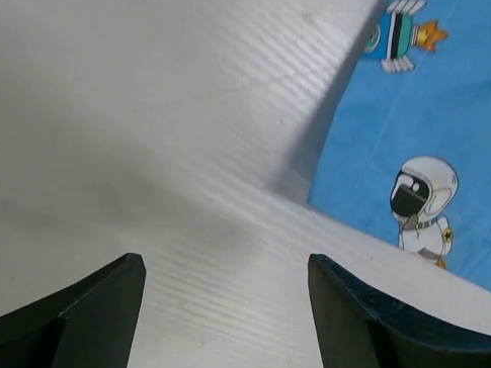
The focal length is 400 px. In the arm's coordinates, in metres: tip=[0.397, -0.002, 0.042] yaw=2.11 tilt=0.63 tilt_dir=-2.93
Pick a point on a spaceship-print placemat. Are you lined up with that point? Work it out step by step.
Spaceship-print placemat: pixel (439, 162)
Spot straight below the gripper: (213, 240)
Error right in the image ≈ 0.106 m
Error up in the image ≈ 0.029 m
Image right, in the arm's axes = (cos(yaw), sin(yaw)) = (cos(2.11), sin(2.11)) = (-0.513, 0.858)
Image up, in the arm's axes = (-sin(yaw), cos(yaw)) = (-0.858, -0.513)
Move = error right × image right + error up × image up = 0.106 × (-0.513, 0.858) + 0.029 × (-0.858, -0.513) = (-0.079, 0.076) m
Goal = tip + move = (0.397, -0.002) + (-0.079, 0.076) = (0.318, 0.074) m
Distance to move = √((-0.079)² + 0.076²) = 0.110 m
Lined up (within 0.02 m)? 0.110 ≥ 0.02, so no
